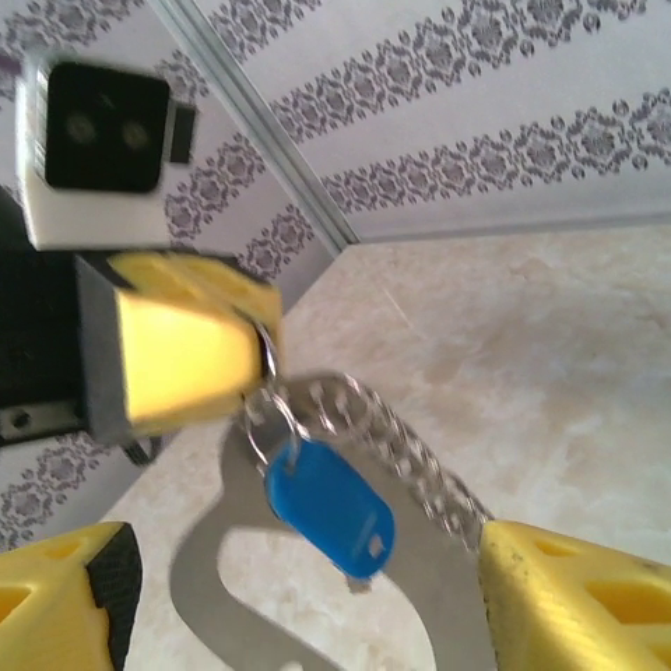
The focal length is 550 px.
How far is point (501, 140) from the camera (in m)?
0.580
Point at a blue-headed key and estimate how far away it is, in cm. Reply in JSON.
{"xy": [319, 495], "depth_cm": 13.3}
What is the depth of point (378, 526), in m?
0.138
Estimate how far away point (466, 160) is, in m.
0.633
